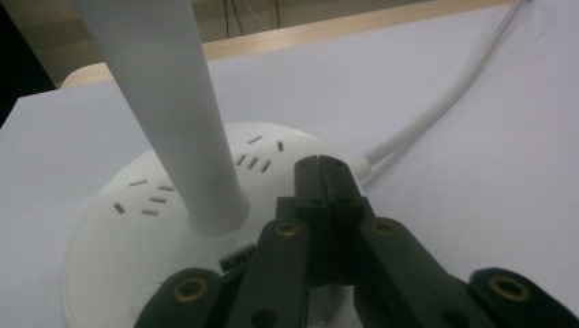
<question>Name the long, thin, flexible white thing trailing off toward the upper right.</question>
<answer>A power cable.</answer>
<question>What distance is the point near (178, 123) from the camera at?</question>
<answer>0.078 metres</answer>
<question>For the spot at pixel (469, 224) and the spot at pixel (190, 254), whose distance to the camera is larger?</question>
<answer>the spot at pixel (469, 224)</answer>
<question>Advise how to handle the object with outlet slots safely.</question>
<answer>Keep liquids and metal out of its slots.</answer>
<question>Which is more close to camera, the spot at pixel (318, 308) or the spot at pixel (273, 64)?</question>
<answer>the spot at pixel (318, 308)</answer>
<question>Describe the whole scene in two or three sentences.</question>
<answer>A round white base with several outlet slots and an upright white post sits on a pale surface. A thick white cable runs from the base toward the upper right. Dark gripper fingers with brass-coloured inserts reach in from the bottom of the view.</answer>
